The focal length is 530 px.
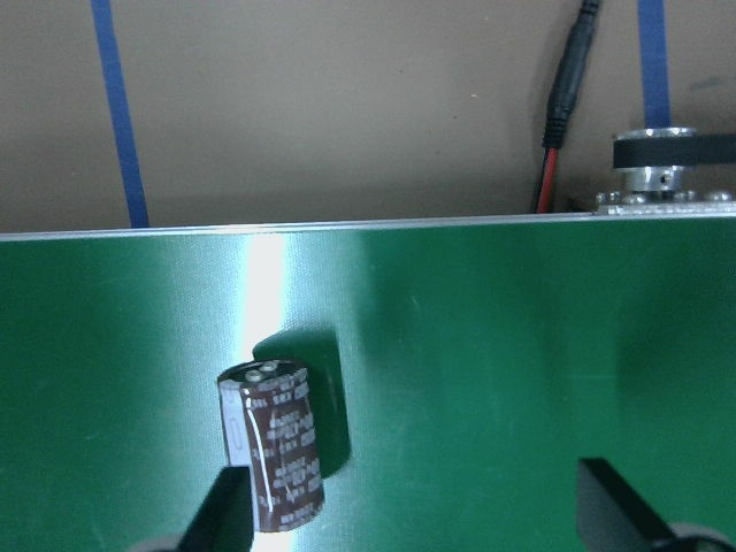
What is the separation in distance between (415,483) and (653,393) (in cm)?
8.4

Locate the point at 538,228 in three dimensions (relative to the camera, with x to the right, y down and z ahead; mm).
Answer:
(51, -14, 167)

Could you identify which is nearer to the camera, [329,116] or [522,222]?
[522,222]

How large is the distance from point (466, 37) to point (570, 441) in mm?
164

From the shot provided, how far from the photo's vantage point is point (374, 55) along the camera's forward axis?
0.231m

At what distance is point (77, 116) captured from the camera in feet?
0.850

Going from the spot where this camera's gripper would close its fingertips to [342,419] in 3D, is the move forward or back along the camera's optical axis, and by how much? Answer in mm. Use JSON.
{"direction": "forward", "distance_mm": 29}

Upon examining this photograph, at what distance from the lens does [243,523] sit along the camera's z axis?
121mm

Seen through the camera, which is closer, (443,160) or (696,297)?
(696,297)

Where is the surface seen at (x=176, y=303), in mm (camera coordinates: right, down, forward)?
(-72, 11, 193)

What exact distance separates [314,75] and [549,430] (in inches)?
6.87

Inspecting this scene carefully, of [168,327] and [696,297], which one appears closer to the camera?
[696,297]

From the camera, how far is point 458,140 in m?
0.231

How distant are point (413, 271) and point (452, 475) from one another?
72mm

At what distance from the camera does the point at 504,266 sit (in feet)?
0.559

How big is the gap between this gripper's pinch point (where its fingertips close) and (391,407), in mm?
28

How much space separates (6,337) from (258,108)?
14.0cm

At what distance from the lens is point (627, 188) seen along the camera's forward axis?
18.4 cm

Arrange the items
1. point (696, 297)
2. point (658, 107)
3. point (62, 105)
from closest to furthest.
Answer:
point (696, 297)
point (658, 107)
point (62, 105)

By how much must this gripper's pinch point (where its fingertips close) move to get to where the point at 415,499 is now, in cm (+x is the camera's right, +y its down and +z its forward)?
(0.4, 2.0, 2.8)

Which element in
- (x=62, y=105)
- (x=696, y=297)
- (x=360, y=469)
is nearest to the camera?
(x=696, y=297)

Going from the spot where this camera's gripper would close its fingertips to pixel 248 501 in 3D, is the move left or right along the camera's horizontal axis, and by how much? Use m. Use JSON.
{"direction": "left", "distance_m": 0.041}

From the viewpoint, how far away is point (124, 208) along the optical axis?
0.864 feet

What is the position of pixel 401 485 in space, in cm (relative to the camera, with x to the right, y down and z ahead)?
(0.9, 7.5, 18.7)

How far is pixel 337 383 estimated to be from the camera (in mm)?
187

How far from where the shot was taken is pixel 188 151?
253 millimetres

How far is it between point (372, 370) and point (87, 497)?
5.07 inches
